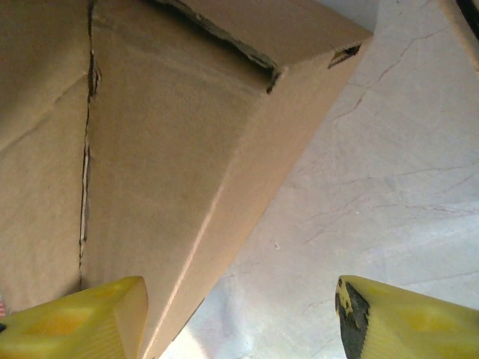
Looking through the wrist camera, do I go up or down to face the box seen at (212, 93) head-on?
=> up
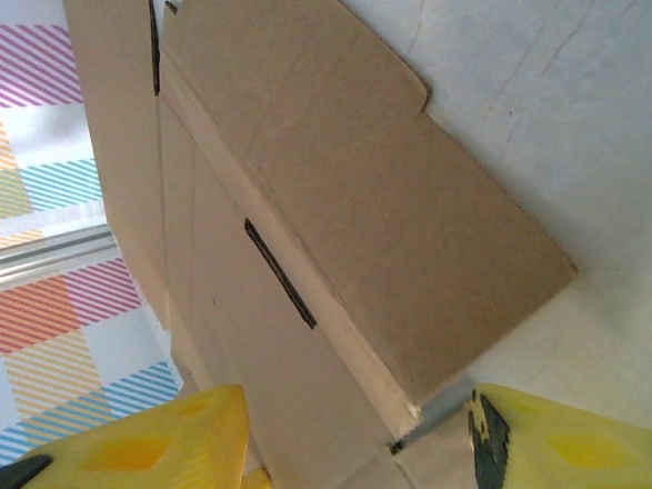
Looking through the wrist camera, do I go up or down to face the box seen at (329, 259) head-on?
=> up
